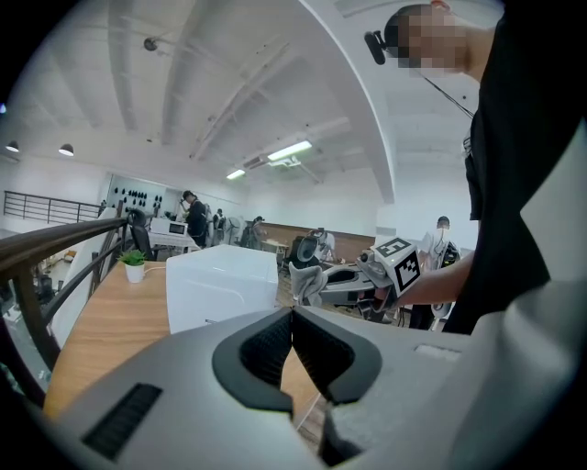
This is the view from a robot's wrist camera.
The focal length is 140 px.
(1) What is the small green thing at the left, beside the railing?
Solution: Plant
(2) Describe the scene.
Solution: A gripper with dark jaws points across a wooden surface holding a white boxy object and a small potted plant. A person on the right holds another gripper with a black-and-white marker on it. Several other people are in the large, white-ceilinged room behind.
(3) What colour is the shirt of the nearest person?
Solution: Black
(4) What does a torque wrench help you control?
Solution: How tightly a bolt is fastened
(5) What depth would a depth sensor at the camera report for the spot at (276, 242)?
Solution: About 4.54 m from the camera.
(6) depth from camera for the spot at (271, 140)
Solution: The depth is 3.13 m.
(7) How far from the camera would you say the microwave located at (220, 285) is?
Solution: The depth is 0.32 m.
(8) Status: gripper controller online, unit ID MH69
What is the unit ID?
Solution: The unit ID is MH69.
